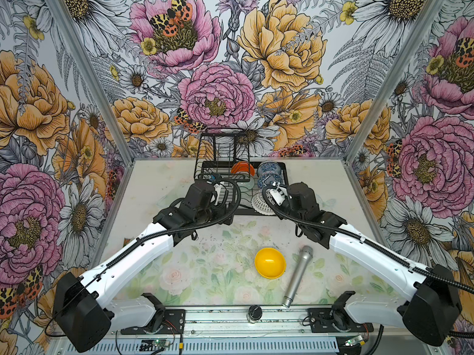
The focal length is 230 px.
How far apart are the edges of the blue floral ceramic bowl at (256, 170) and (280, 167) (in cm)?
11.4
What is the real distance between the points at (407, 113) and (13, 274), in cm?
136.2
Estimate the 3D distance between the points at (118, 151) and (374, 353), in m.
1.305
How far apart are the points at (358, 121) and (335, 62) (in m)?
0.336
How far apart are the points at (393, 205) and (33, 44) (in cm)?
136.6
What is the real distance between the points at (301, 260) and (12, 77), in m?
1.033
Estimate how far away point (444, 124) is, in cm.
72.6
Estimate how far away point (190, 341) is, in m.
0.723
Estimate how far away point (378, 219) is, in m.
1.049
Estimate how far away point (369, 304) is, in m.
0.576
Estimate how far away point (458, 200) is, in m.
0.686
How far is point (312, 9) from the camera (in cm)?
77.4
